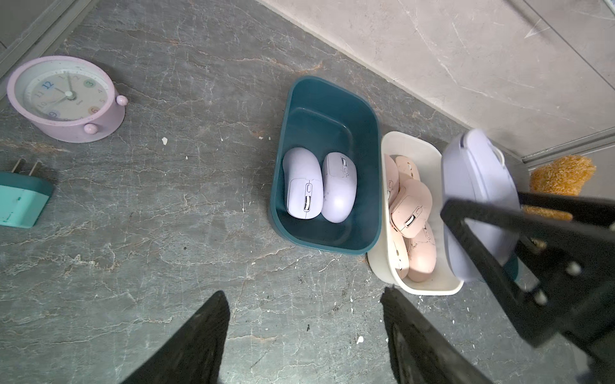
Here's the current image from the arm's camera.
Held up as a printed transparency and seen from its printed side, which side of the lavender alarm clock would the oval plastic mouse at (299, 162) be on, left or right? Right
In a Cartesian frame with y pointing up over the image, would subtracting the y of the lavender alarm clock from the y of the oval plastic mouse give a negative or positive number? Negative
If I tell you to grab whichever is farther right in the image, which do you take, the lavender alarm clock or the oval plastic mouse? The oval plastic mouse
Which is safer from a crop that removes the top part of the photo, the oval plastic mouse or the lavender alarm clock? The oval plastic mouse
